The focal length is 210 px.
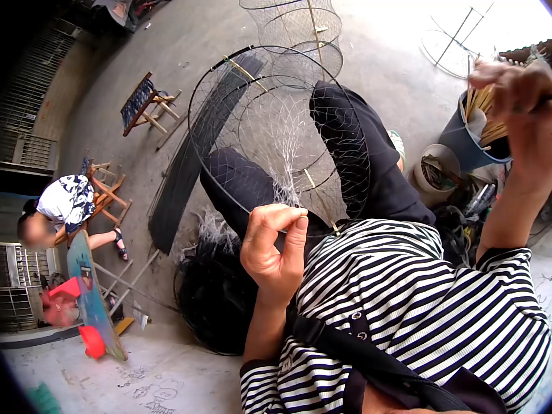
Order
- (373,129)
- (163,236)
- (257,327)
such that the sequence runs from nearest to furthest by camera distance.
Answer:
(257,327) → (373,129) → (163,236)

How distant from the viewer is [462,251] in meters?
0.512

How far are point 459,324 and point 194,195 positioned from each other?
1.054m

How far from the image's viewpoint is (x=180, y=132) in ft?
3.462

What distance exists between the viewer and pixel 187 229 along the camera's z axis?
0.989 metres

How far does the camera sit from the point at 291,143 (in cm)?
25.4

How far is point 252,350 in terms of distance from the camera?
29.6 centimetres

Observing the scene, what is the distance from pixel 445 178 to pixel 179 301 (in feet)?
3.750

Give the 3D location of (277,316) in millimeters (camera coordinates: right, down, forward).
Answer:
(0, 151, 266)

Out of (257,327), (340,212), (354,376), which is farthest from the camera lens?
(340,212)

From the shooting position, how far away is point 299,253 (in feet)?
0.716

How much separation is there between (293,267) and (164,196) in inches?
41.63

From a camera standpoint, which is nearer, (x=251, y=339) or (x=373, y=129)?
(x=251, y=339)

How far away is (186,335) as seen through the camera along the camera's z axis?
885 mm

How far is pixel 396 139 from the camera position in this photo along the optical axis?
2.182 ft

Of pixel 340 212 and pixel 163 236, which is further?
pixel 163 236

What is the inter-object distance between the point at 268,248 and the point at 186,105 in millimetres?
1173

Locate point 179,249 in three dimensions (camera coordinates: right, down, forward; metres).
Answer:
(-0.490, 0.215, 0.982)

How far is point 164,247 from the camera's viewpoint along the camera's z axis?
1.032 metres

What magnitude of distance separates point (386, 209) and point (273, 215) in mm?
265

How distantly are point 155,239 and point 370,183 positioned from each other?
1.128 meters

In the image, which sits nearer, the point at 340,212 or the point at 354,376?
the point at 354,376

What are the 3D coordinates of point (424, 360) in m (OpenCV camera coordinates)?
(0.130, 0.139, 0.117)
